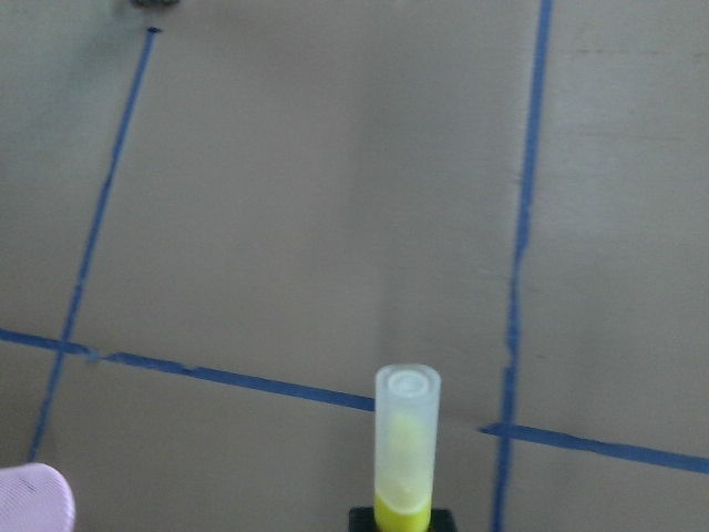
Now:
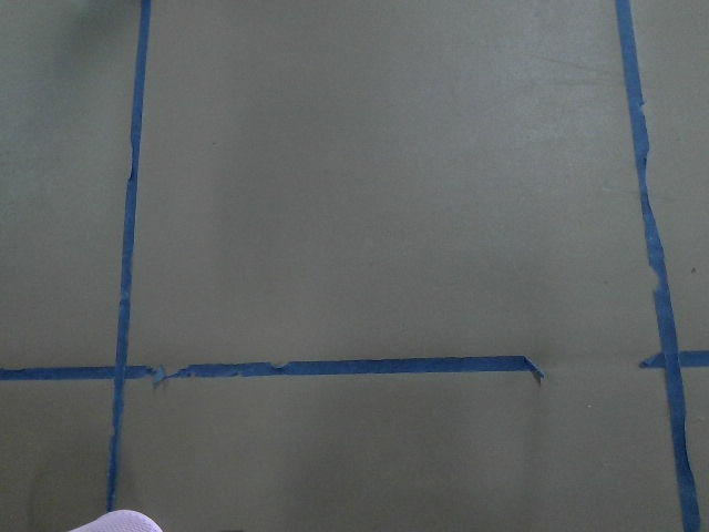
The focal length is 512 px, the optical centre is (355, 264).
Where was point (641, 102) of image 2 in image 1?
[530, 202]
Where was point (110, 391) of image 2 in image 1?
[52, 361]
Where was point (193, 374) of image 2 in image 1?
[119, 360]
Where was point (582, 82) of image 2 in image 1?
[488, 173]
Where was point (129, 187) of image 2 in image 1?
[103, 191]
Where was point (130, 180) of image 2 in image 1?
[105, 185]
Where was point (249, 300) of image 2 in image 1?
[177, 307]
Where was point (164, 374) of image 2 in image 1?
[97, 355]
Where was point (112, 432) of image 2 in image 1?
[45, 395]
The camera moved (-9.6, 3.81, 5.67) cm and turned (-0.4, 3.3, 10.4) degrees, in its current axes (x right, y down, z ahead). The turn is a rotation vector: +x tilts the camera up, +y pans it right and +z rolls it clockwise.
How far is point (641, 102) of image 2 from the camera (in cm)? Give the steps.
Match in image 1: (530, 202)
Lens distortion: small
Without the rotation = (530, 202) rotated by (0.4, -3.3, -10.4) degrees = (484, 172)
Shift in x = 484 - 641 = -157 px
Pixels from centre = 484 - 355 = 129 px
Depth = (focal length * move right - pixels from centre * move ahead) / shift = (512 * (-9.6) - 129 * 5.67) / (-157) = (-4915.2 - 731.43) / (-157) = -5646.63 / (-157) = 36.0 cm
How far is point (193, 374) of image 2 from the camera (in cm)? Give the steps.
Match in image 1: (119, 360)
Lens distortion: small
Without the rotation = (119, 360) rotated by (0.4, -3.3, -10.4) degrees = (105, 404)
Shift in x = 105 - 193 = -88 px
Pixels from centre = 105 - 355 = -250 px
Depth = (focal length * move right - pixels from centre * move ahead) / shift = (512 * (-9.6) - (-250) * 5.67) / (-88) = (-4915.2 - (-1417.5)) / (-88) = -3497.7 / (-88) = 39.7 cm
